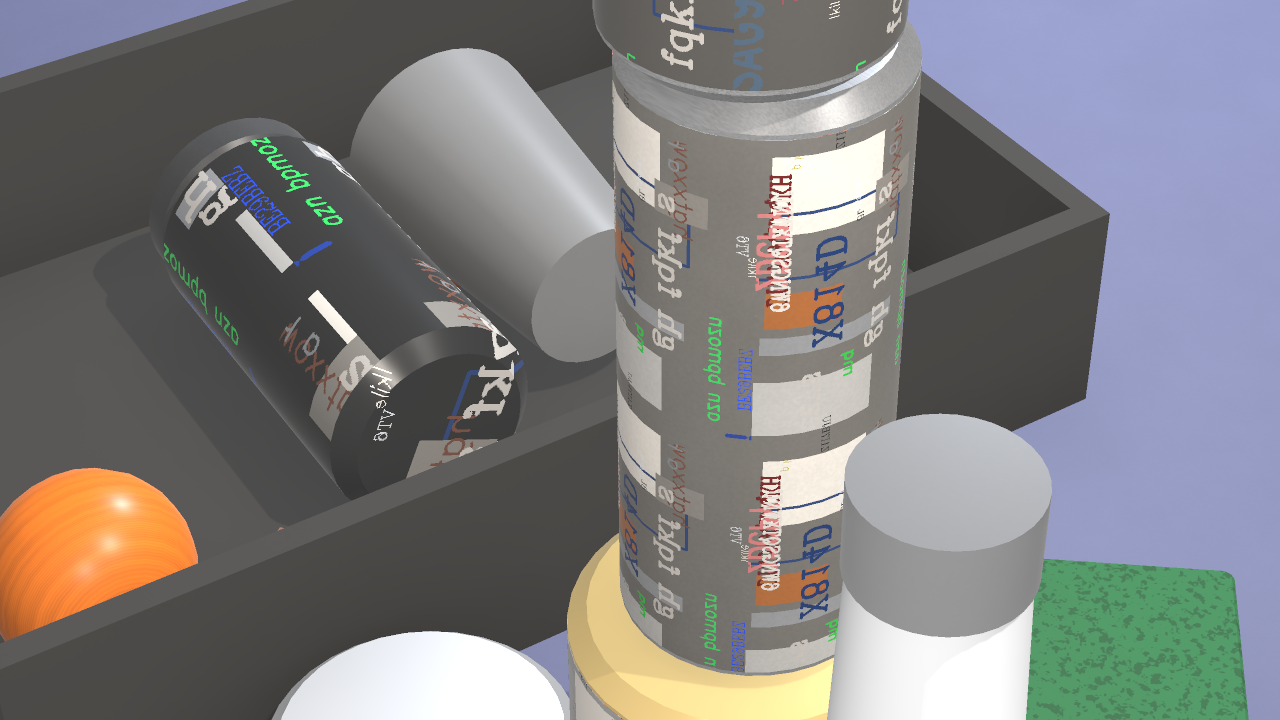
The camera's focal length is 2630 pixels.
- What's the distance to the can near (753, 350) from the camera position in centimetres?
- Approximately 45.8 cm.
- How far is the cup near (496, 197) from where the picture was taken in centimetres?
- About 84.3 cm.
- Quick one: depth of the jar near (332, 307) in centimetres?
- The depth is 79.4 cm.
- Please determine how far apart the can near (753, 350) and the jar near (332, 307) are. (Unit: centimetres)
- Straight line: 35.5 cm.
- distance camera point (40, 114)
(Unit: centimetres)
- That's 88.6 cm.
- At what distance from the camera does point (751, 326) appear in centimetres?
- 45.5 cm or so.
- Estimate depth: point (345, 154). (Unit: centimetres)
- Depth: 96.8 cm.
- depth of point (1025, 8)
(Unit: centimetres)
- It's roughly 105.3 cm from the lens.
